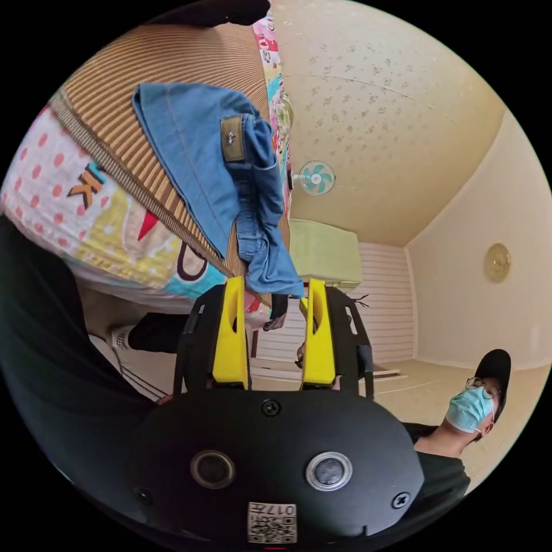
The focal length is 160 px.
Checking: how far is the spot at <317, 361> from my camera right now in inches? A rough figure will do. -> 3 inches
hey which is further back, the spot at <186, 407> or the spot at <208, 361> -> the spot at <208, 361>
Say the depth of the spot at <338, 157>. Give it in inches. A rough figure will do. -> 54 inches
Distance of the spot at <326, 349> from the lens in inches? A rough figure will do. -> 3 inches
The spot at <259, 409> vs the spot at <313, 164>: is the first one nearer the camera? (Y/N) -> Y
I need the actual distance from the spot at <338, 157> to the spot at <326, 349>, not the on-screen one. Give it in inches. A rough figure will do. -> 78 inches
If you stretched a string from the spot at <313, 164> straight to the spot at <208, 361>, how long would it be in inches? A rough figure will do. -> 72 inches
